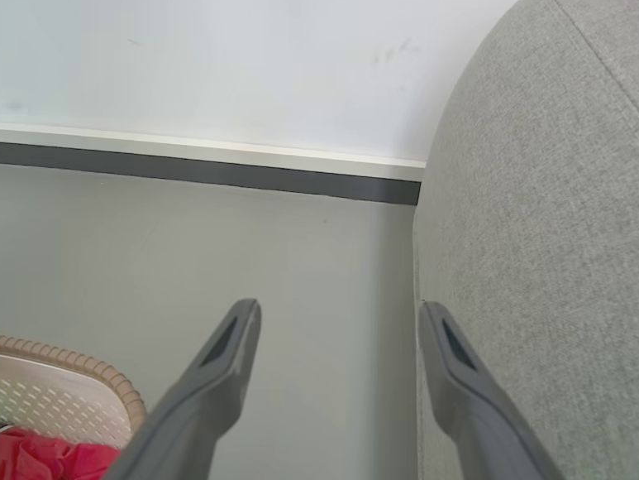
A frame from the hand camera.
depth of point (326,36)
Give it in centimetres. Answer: Around 44.6 cm.
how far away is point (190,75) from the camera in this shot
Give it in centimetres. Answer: Around 49.9 cm.
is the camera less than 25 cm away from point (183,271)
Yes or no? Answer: No.
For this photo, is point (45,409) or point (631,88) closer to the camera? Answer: Point (631,88).
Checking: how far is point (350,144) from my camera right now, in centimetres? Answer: Around 53.5 cm.
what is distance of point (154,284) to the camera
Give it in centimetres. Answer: Around 46.6 cm.
